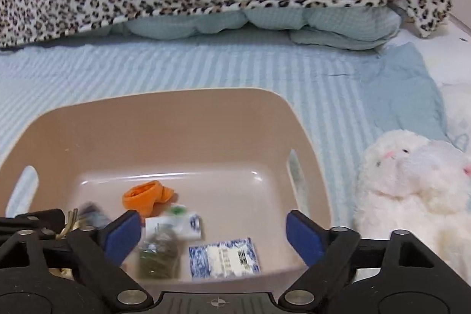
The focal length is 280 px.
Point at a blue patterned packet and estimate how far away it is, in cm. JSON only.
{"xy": [225, 259], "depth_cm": 25.7}
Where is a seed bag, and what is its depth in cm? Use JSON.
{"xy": [159, 253], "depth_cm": 27.1}
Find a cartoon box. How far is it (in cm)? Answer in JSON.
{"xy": [92, 211], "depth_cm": 28.9}
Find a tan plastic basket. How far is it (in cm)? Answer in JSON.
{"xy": [159, 111], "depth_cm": 31.2}
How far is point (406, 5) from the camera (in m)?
0.52
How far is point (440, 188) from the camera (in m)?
0.20
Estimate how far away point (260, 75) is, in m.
0.52
